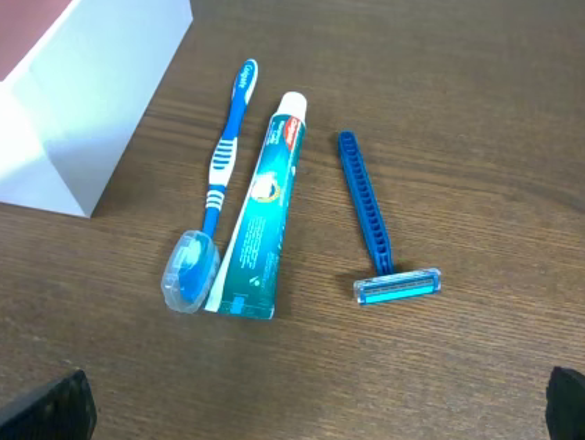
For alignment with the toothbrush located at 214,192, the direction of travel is left.
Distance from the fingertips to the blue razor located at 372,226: 159 millimetres.
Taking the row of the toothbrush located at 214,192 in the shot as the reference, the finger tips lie below it.
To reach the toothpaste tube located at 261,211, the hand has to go left.
